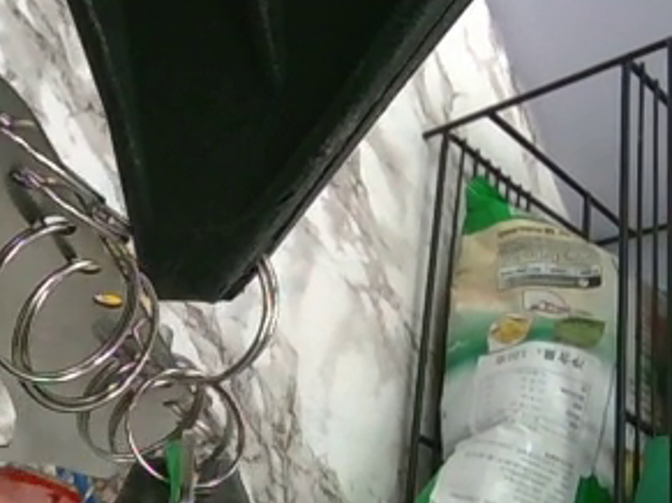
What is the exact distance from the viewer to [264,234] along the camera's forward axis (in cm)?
12.5

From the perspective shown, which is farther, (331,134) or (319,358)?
(319,358)

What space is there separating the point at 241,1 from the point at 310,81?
0.041ft

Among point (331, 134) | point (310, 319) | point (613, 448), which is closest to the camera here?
point (331, 134)

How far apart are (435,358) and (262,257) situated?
0.46 meters

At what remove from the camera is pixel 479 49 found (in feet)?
2.35

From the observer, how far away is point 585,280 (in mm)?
554

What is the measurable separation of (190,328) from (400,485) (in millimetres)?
172

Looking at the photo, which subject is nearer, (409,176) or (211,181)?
(211,181)

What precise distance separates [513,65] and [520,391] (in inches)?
13.08

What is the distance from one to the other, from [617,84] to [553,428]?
0.33 metres

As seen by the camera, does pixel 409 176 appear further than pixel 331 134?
Yes

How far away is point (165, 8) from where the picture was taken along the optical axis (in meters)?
0.12

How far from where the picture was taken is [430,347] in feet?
1.91

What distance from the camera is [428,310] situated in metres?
0.58

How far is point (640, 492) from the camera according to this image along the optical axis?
445 mm

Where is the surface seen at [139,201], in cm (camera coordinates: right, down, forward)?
(-2.8, -0.7, 12.6)

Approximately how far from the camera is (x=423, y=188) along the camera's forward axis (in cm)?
62.5

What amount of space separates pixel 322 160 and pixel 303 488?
1.283ft

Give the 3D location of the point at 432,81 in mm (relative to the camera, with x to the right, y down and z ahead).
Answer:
(66, -117, 663)

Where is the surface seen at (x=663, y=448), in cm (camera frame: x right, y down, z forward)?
(15.8, 9.6, 45.1)

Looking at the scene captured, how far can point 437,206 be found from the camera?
24.10 inches

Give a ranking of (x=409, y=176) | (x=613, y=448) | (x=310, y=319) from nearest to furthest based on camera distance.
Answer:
1. (x=613, y=448)
2. (x=310, y=319)
3. (x=409, y=176)
